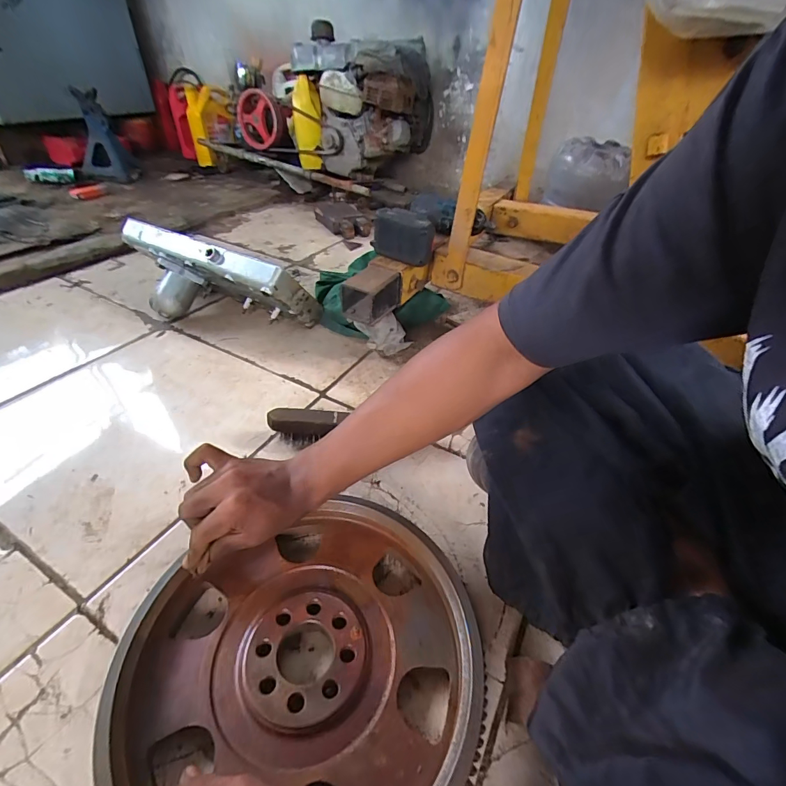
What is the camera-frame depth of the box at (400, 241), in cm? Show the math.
Opposite edges: (373, 235), (435, 235)
True size across the line of sight ≈ 11.2 cm
Size in the image = 435 − 373 = 62 px
Focal length ≈ 400 px
Distance from the camera = focal length × true size ÷ size in the image = 400 × 11.2 ÷ 62 = 72.3 cm
